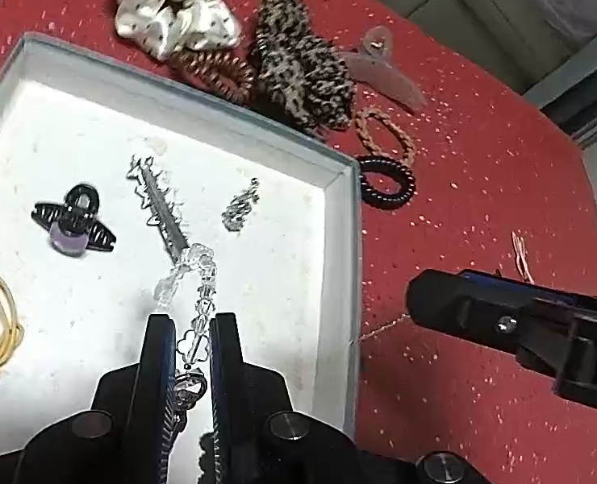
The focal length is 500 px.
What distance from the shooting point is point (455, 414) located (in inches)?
13.01

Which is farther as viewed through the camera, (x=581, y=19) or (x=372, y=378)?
(x=581, y=19)

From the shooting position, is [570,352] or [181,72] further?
[181,72]

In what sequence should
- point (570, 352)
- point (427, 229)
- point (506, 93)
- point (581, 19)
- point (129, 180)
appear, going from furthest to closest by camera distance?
1. point (581, 19)
2. point (506, 93)
3. point (427, 229)
4. point (129, 180)
5. point (570, 352)

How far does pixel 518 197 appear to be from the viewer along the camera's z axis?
0.50 m

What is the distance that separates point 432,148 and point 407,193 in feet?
0.29

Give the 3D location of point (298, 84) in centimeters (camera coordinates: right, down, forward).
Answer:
(0.2, -10.3, 31.8)

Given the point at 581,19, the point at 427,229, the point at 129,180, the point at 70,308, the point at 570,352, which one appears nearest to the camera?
the point at 570,352

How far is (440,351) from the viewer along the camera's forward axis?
343mm

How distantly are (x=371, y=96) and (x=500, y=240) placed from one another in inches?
7.11

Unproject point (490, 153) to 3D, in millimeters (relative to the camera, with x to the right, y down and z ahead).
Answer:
(208, -89, 500)

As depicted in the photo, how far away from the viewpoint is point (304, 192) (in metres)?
0.32

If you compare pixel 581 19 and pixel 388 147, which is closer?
pixel 388 147

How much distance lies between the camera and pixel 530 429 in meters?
0.38

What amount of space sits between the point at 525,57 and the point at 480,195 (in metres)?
0.91

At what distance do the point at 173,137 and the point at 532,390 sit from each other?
0.36m

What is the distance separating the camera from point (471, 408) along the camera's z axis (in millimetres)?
342

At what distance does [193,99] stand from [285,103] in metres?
0.07

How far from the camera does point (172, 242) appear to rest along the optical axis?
0.811ft

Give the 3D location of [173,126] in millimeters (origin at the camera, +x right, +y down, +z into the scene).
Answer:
(-71, -67, 275)

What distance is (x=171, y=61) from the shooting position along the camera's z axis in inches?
11.47

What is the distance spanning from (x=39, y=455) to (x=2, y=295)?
158 mm

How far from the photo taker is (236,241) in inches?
10.79
